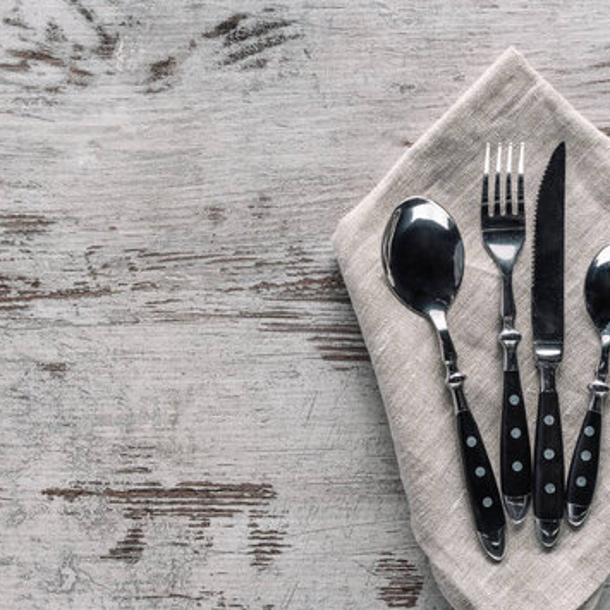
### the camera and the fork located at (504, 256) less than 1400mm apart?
Yes

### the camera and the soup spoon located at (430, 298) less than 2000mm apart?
Yes

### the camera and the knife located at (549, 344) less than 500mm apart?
No

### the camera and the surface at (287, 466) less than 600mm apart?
No

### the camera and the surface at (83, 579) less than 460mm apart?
No

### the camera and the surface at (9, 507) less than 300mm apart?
No

